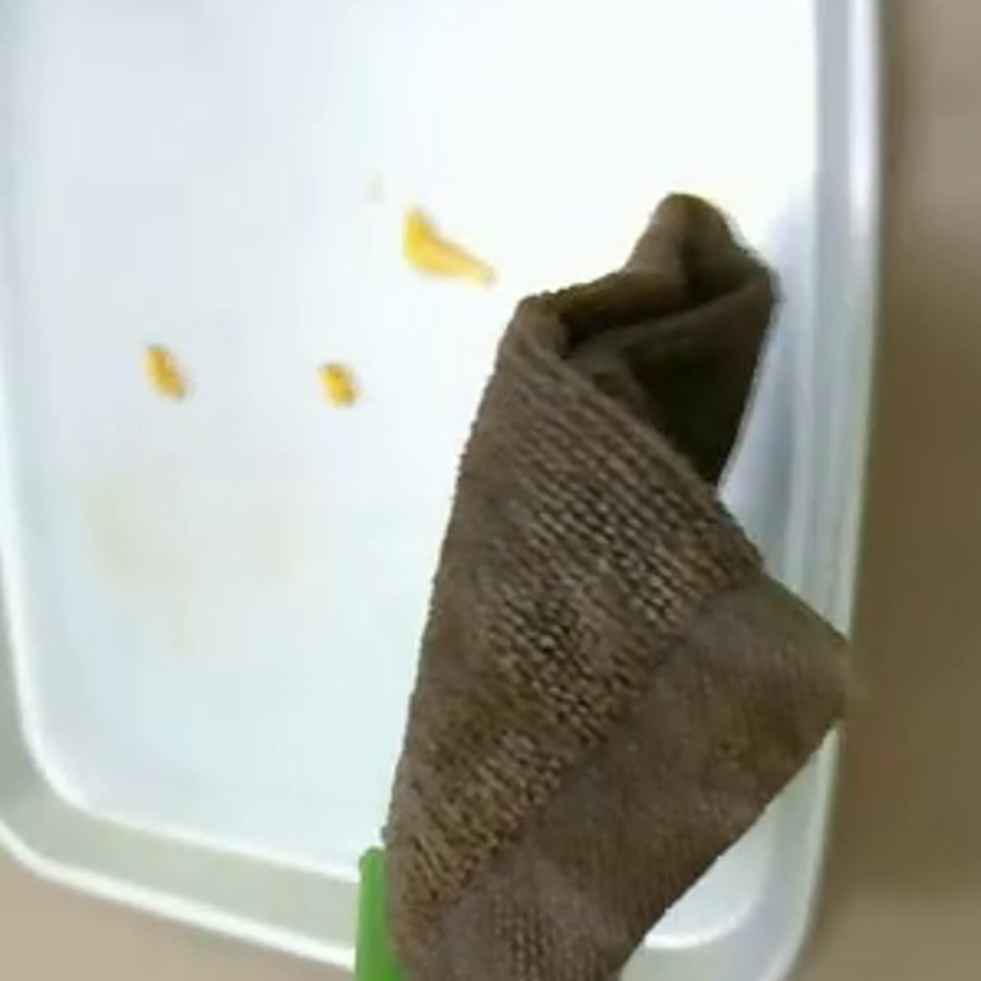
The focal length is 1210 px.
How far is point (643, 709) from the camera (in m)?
0.100
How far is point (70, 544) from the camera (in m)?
0.395
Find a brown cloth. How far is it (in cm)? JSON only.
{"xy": [623, 686], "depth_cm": 10.1}
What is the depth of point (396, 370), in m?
0.324
